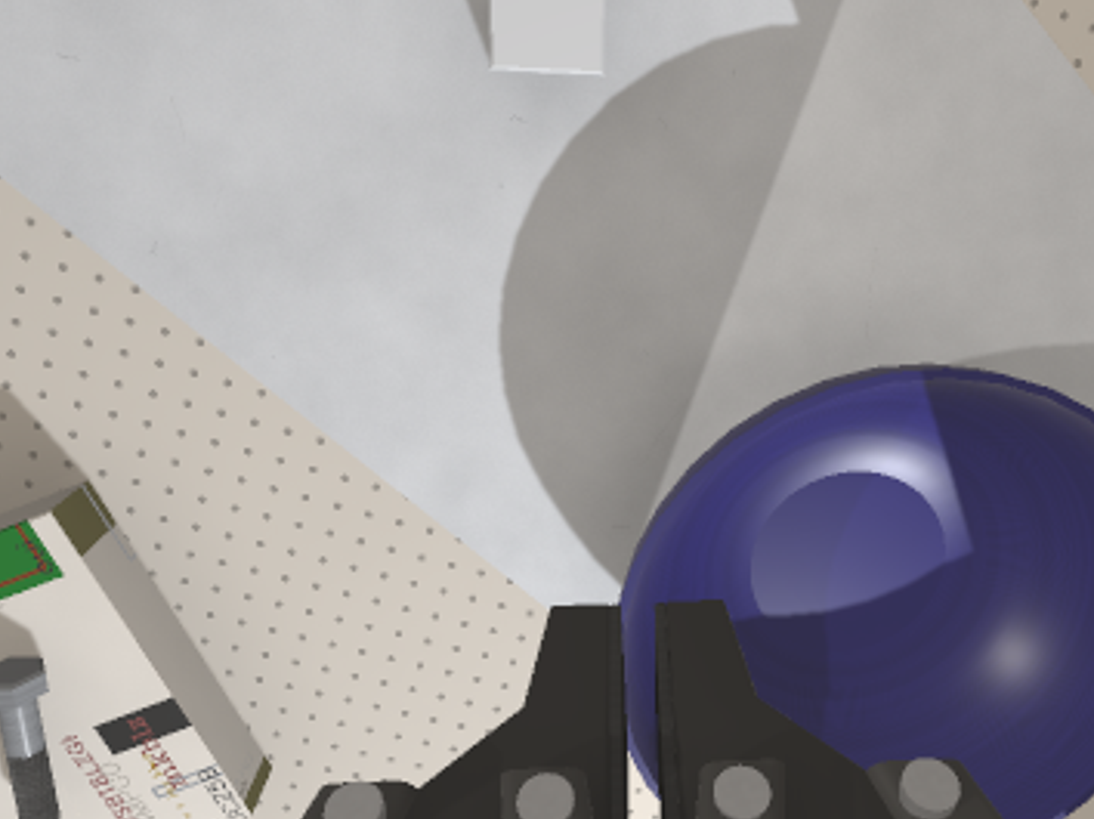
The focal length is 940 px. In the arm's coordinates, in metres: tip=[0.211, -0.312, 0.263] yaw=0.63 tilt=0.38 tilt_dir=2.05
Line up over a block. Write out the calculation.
Block: at (545, 20)
Going straight down, the gripper lands at: (584, 285)
Offset right in the image: about -0.009 m
Offset up in the image: about 0.082 m
Image right, in the arm's axes = (cos(yaw), sin(yaw)) = (cos(0.63), sin(0.63)) = (0.808, 0.589)
Image up, in the arm's axes = (-sin(yaw), cos(yaw)) = (-0.589, 0.808)
Move = offset right * image right + offset up * image up = -0.009 * (0.808, 0.589) + 0.082 * (-0.589, 0.808) = (-0.056, 0.061) m
Target = tip + move = (0.211, -0.312) + (-0.056, 0.061) = (0.155, -0.251) m
Length of the move = sqrt((-0.056)^2 + 0.061^2) = 0.083 m
Lined up to begin with (within 0.02 m)? 0.083 >= 0.02, so no
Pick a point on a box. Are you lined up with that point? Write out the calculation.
Box: at (100, 709)
Going straight down, the gripper lands at: (584, 285)
Offset right in the image: about -0.174 m
Offset up in the image: about -0.135 m
Image right, in the arm's axes = (cos(yaw), sin(yaw)) = (cos(0.63), sin(0.63)) = (0.808, 0.589)
Image up, in the arm's axes = (-sin(yaw), cos(yaw)) = (-0.589, 0.808)
Move = offset right * image right + offset up * image up = -0.174 * (0.808, 0.589) + (-0.135) * (-0.589, 0.808) = (-0.061, -0.212) m
Target = tip + move = (0.211, -0.312) + (-0.061, -0.212) = (0.150, -0.524) m
Length of the move = sqrt((-0.061)^2 + (-0.212)^2) = 0.221 m
Lined up (within 0.02 m)? 0.221 >= 0.02, so no
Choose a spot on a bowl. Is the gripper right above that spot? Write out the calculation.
Bowl: at (931, 579)
Going straight down, the gripper lands at: (584, 285)
Offset right in the image: about 0.130 m
Offset up in the image: about -0.118 m
Image right, in the arm's axes = (cos(yaw), sin(yaw)) = (cos(0.63), sin(0.63)) = (0.808, 0.589)
Image up, in the arm's axes = (-sin(yaw), cos(yaw)) = (-0.589, 0.808)
Move = offset right * image right + offset up * image up = 0.130 * (0.808, 0.589) + (-0.118) * (-0.589, 0.808) = (0.175, -0.019) m
Target = tip + move = (0.211, -0.312) + (0.175, -0.019) = (0.386, -0.331) m
Length of the move = sqrt(0.175^2 + (-0.019)^2) = 0.176 m
Lined up (within 0.02 m)? 0.176 >= 0.02, so no
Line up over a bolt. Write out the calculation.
Bolt: at (23, 737)
Going straight down, the gripper lands at: (584, 285)
Offset right in the image: about -0.192 m
Offset up in the image: about -0.135 m
Image right, in the arm's axes = (cos(yaw), sin(yaw)) = (cos(0.63), sin(0.63)) = (0.808, 0.589)
Image up, in the arm's axes = (-sin(yaw), cos(yaw)) = (-0.589, 0.808)
Move = offset right * image right + offset up * image up = -0.192 * (0.808, 0.589) + (-0.135) * (-0.589, 0.808) = (-0.076, -0.222) m
Target = tip + move = (0.211, -0.312) + (-0.076, -0.222) = (0.135, -0.534) m
Length of the move = sqrt((-0.076)^2 + (-0.222)^2) = 0.235 m
Lined up to begin with (within 0.02 m)? 0.235 >= 0.02, so no
